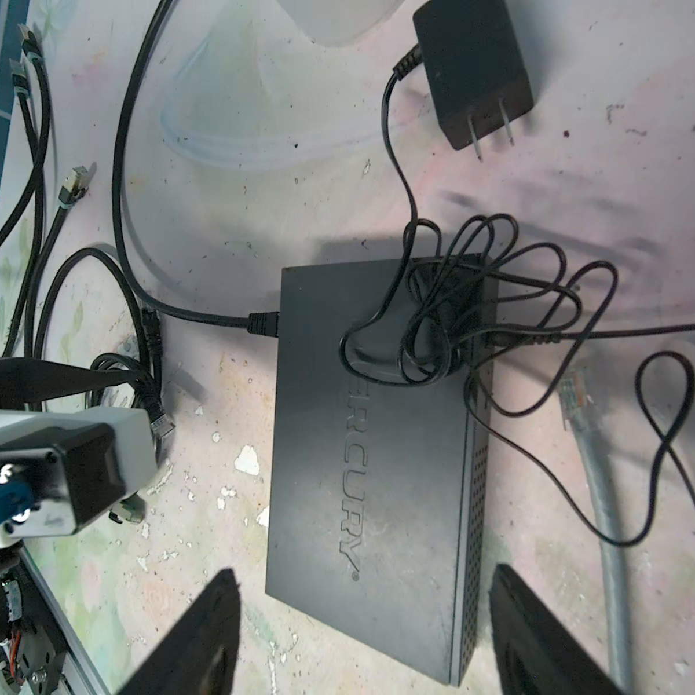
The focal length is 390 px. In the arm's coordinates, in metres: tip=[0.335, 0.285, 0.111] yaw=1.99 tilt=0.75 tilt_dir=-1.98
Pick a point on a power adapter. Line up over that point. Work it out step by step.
Power adapter: pixel (478, 78)
Going straight down, the gripper lands at: (449, 511)
Gap right in the picture ≈ 0.016 m
Gap up in the picture ≈ 0.156 m
Picture right, in the arm's axes = (cos(yaw), sin(yaw)) = (cos(1.99), sin(1.99)) = (-0.407, 0.913)
Picture up, in the arm's axes = (-sin(yaw), cos(yaw)) = (-0.913, -0.407)
Move = gap right * picture right + gap up * picture up = 0.016 * (-0.407, 0.913) + 0.156 * (-0.913, -0.407) = (-0.149, -0.049) m
Target = tip + move = (0.335, 0.285) + (-0.149, -0.049) = (0.186, 0.236) m
Length of the move = sqrt((-0.149)^2 + (-0.049)^2) = 0.157 m
Lined up before moving (within 0.02 m)? 0.157 >= 0.02, so no
